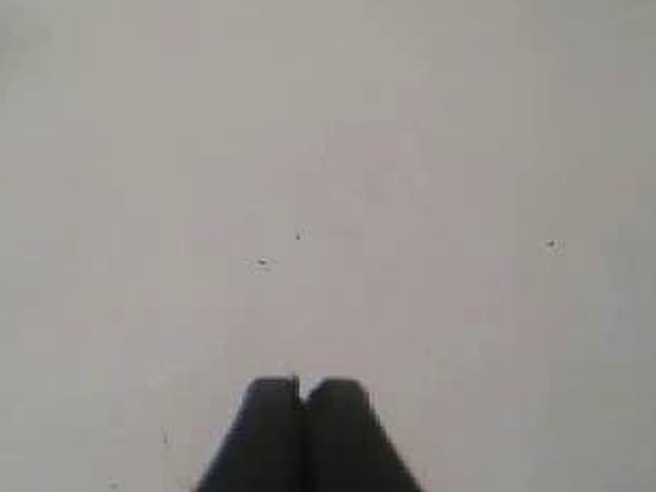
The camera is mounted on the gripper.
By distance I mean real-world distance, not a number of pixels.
Query: Please estimate how far the spot at [393, 204] lies from the spot at [291, 174].
Result: 3.7cm
Query: What's the camera's distance to the spot at [597, 448]?
Result: 26.9cm
Query: How much further from the lens than the spot at [393, 204] is the spot at [192, 47]?
Result: 7.3cm
Query: What is the depth value of the spot at [73, 138]?
Result: 37.0cm
Query: At what distance from the camera does the spot at [531, 75] appear?
Result: 39.0cm
Query: How far is it from the spot at [192, 47] over to the spot at [531, 75]?
Result: 13.3cm
Query: If I drew a straight line from the spot at [597, 448] to the spot at [270, 157], how long would it be?
Result: 14.9cm
Query: what depth is the spot at [270, 157] at
Result: 35.8cm
